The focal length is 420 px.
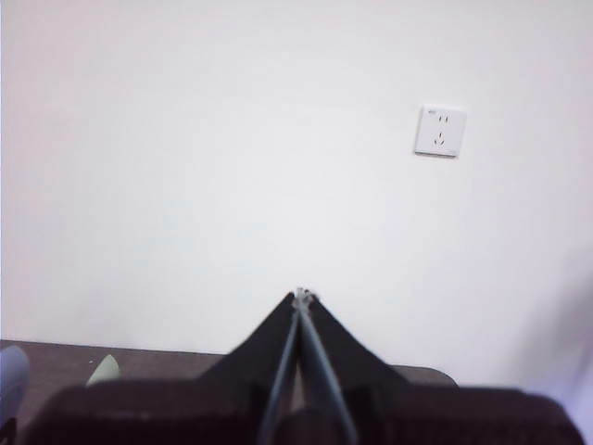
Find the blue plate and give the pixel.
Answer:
[12, 371]

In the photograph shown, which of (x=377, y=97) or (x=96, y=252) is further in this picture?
(x=96, y=252)

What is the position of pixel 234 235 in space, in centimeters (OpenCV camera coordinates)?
(-14.2, 3.0, 85.7)

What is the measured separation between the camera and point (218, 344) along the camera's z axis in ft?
3.022

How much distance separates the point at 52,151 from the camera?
808 mm

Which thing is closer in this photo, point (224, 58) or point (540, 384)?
point (224, 58)

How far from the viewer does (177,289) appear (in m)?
0.888

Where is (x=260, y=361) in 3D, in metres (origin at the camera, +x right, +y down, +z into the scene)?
(-0.009, 0.029, 0.087)

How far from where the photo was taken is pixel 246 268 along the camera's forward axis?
0.874 m

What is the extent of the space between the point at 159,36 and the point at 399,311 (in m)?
0.721

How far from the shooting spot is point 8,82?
30.70 inches

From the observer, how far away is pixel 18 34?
765mm

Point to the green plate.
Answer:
[104, 371]

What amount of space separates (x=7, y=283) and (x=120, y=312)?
23.3cm

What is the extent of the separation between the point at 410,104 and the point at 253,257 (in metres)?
0.437

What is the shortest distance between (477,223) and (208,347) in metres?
0.630

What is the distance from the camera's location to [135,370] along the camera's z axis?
0.815 metres

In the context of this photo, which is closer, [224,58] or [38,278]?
[224,58]

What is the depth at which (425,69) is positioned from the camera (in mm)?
798
